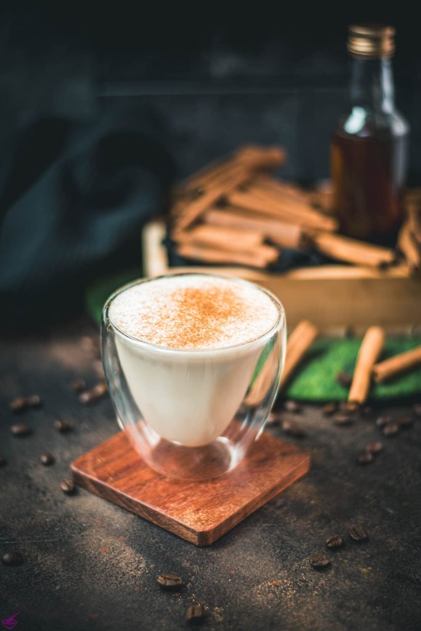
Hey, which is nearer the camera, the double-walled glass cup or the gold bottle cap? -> double-walled glass cup
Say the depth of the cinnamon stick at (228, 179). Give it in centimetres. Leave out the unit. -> 81.5
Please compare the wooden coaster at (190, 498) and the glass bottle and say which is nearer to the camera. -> wooden coaster
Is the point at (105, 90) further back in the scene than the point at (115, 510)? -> Yes
